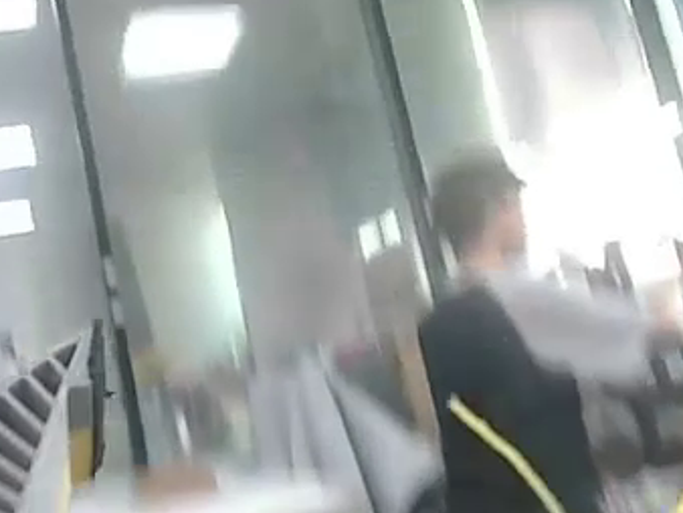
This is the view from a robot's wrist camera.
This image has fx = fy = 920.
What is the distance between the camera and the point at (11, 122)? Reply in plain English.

From the viewpoint of this photo, the point at (11, 122) is 89.7 inches away.

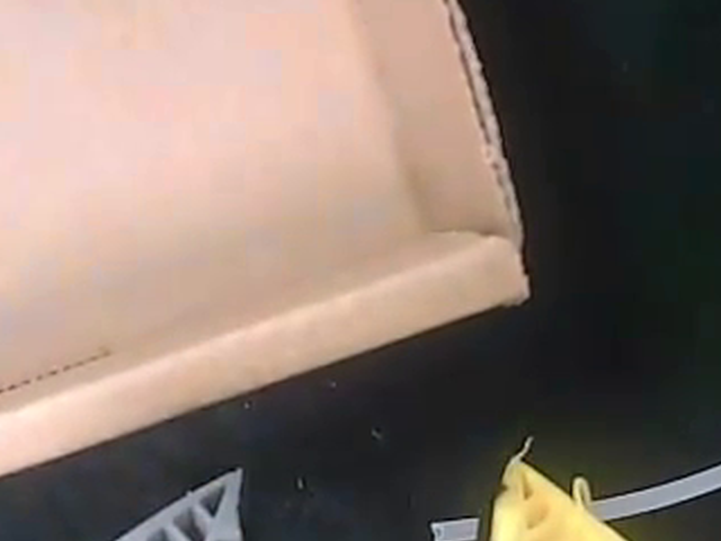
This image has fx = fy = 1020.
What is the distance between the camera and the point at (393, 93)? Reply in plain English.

From the viewpoint of this photo, the point at (393, 93) is 6.2 inches away.

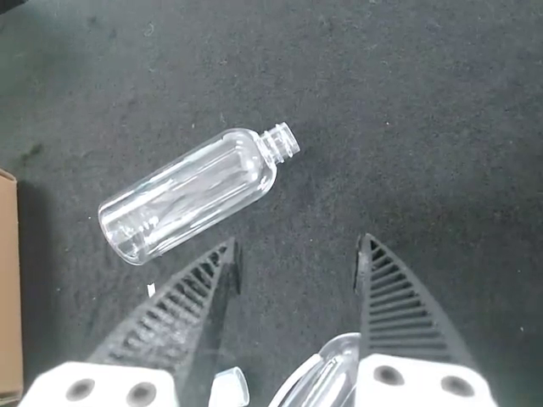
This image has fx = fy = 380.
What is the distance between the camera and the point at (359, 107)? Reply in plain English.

From the viewpoint of this photo, the point at (359, 107) is 9.3 inches away.

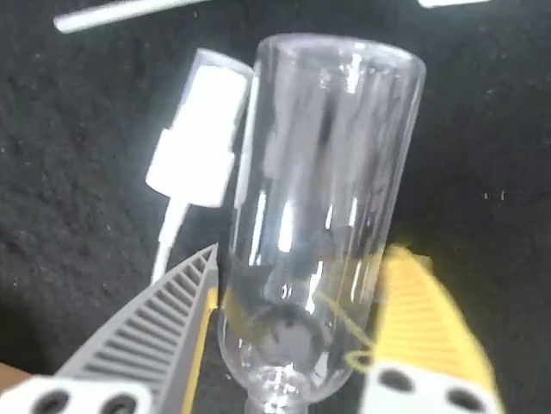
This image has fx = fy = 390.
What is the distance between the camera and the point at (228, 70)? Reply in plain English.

From the viewpoint of this photo, the point at (228, 70) is 5.1 inches away.

